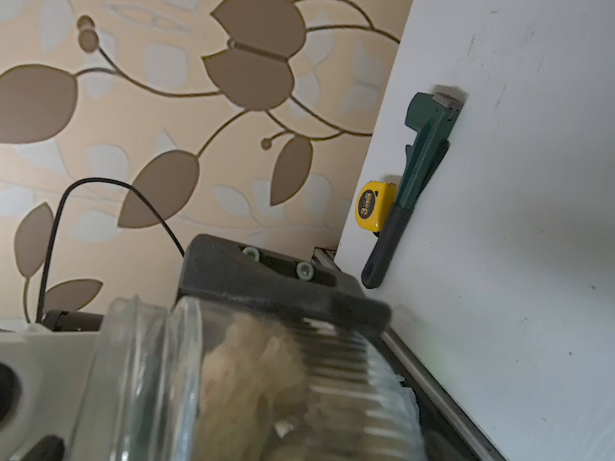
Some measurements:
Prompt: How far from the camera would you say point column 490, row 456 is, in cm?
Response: 35.4 centimetres

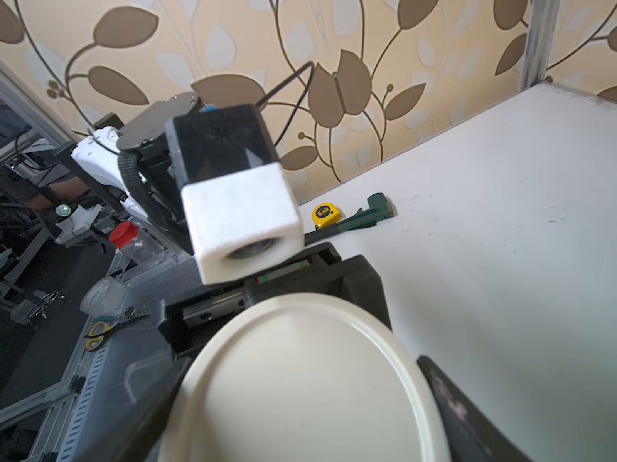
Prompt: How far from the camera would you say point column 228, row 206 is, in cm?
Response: 7.4 centimetres

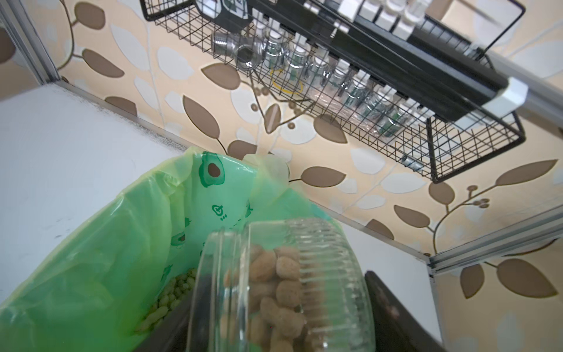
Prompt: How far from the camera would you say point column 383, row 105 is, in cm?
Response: 20.9 centimetres

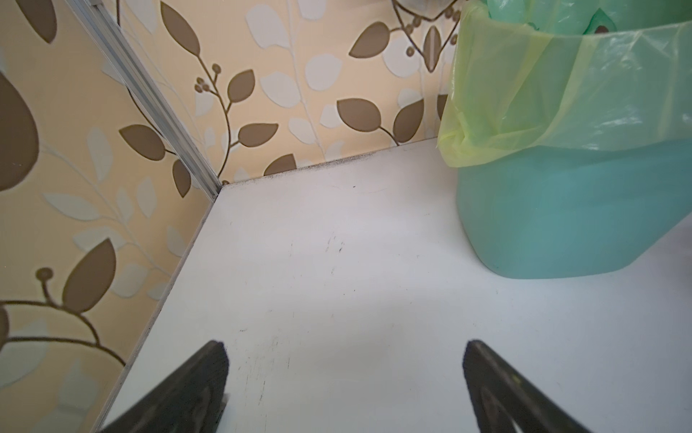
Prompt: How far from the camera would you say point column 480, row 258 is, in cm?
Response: 33.1 centimetres

